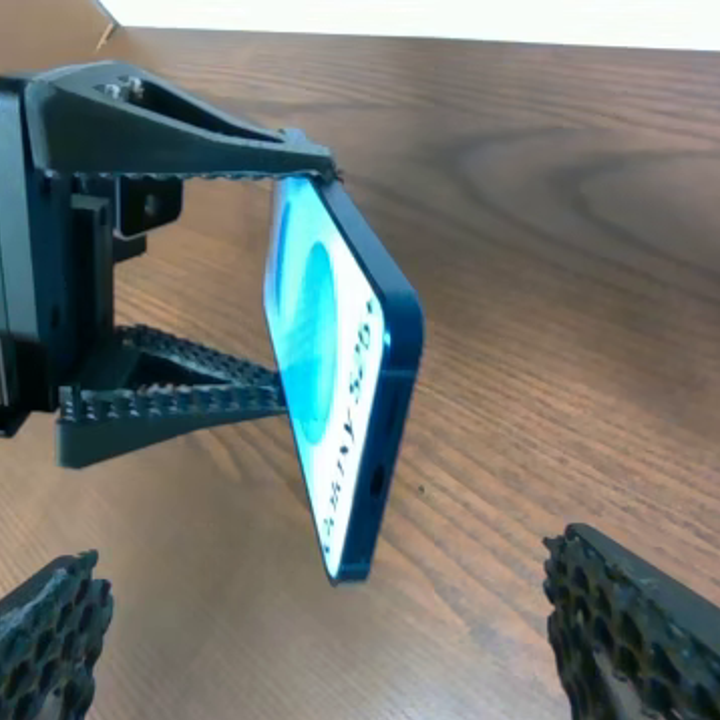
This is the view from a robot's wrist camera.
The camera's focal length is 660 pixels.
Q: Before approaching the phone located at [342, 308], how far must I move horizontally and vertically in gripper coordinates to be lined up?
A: 0.9 centimeters to the right and 2.0 centimeters up
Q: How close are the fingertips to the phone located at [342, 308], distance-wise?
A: 7.1 centimeters
